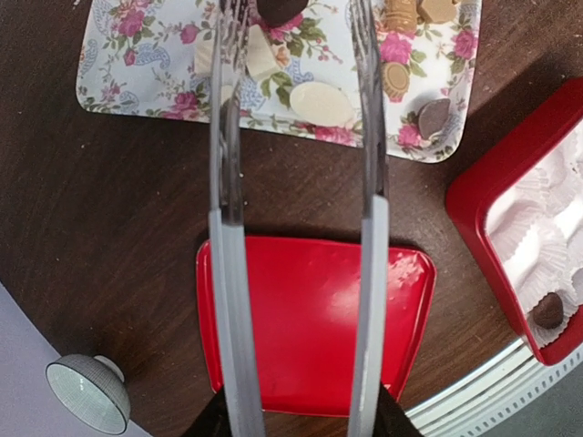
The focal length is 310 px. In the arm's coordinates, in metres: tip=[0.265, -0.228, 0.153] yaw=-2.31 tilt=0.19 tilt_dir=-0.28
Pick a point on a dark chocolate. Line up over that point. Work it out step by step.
Dark chocolate: at (547, 313)
Going straight down, the gripper lands at: (319, 251)
Gap right in the image ≈ 0.214 m
Gap up in the image ≈ -0.055 m
Image right, in the arm's axes = (cos(yaw), sin(yaw)) = (cos(-2.31), sin(-2.31)) = (-0.674, -0.739)
Image up, in the arm's axes = (-sin(yaw), cos(yaw)) = (0.739, -0.674)
Move = gap right × image right + gap up × image up = 0.214 × (-0.674, -0.739) + (-0.055) × (0.739, -0.674) = (-0.185, -0.121) m
New position = tip + move = (0.265, -0.228) + (-0.185, -0.121) = (0.080, -0.349) m
Distance to move = √((-0.185)² + (-0.121)²) = 0.221 m
Lined up before the move (within 0.02 m)? 0.221 ≥ 0.02, so no
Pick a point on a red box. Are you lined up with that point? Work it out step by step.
Red box: at (472, 195)
Going straight down, the gripper lands at: (319, 251)
Gap right in the image ≈ 0.098 m
Gap up in the image ≈ 0.050 m
Image right, in the arm's axes = (cos(yaw), sin(yaw)) = (cos(-2.31), sin(-2.31)) = (-0.674, -0.739)
Image up, in the arm's axes = (-sin(yaw), cos(yaw)) = (0.739, -0.674)
Move = gap right × image right + gap up × image up = 0.098 × (-0.674, -0.739) + 0.050 × (0.739, -0.674) = (-0.029, -0.106) m
New position = tip + move = (0.265, -0.228) + (-0.029, -0.106) = (0.236, -0.334) m
Distance to move = √((-0.029)² + (-0.106)²) = 0.110 m
Lined up (within 0.02 m)? 0.110 ≥ 0.02, so no
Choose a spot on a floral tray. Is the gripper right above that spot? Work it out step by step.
Floral tray: at (137, 64)
Going straight down, the gripper lands at: (319, 251)
Gap right in the image ≈ -0.140 m
Gap up in the image ≈ 0.149 m
Image right, in the arm's axes = (cos(yaw), sin(yaw)) = (cos(-2.31), sin(-2.31)) = (-0.674, -0.739)
Image up, in the arm's axes = (-sin(yaw), cos(yaw)) = (0.739, -0.674)
Move = gap right × image right + gap up × image up = -0.140 × (-0.674, -0.739) + 0.149 × (0.739, -0.674) = (0.204, 0.003) m
New position = tip + move = (0.265, -0.228) + (0.204, 0.003) = (0.469, -0.225) m
Distance to move = √(0.204² + 0.003²) = 0.204 m
Lined up (within 0.02 m)? 0.204 ≥ 0.02, so no
